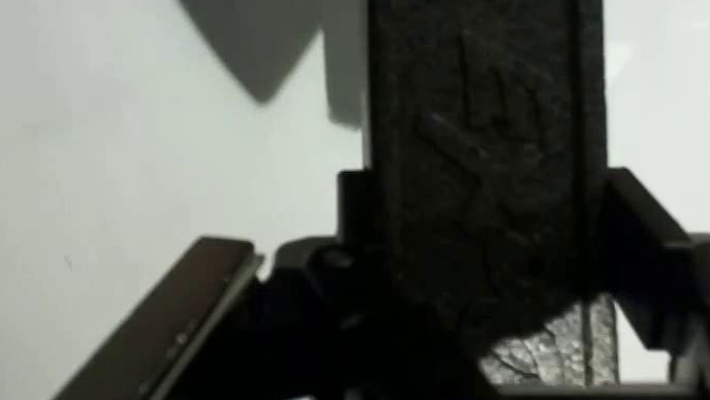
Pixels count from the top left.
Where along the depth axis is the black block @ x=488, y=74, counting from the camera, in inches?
6.2 in
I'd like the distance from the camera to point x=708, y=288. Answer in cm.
11.5 cm
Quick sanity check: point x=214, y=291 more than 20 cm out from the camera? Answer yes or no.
No
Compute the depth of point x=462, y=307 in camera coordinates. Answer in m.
0.155 m
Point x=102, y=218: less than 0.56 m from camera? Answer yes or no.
Yes
